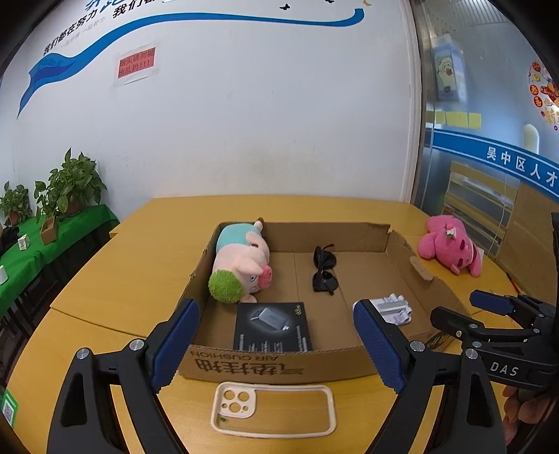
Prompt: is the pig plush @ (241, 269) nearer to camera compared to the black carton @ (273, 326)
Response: no

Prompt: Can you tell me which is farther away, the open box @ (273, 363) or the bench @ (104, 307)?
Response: The bench, I'd say.

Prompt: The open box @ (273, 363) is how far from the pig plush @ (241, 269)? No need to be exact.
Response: Around 0.17 metres.

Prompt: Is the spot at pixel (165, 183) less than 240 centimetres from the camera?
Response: yes

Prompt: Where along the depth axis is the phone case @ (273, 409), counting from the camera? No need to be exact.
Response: Roughly 0.21 metres from the viewpoint.

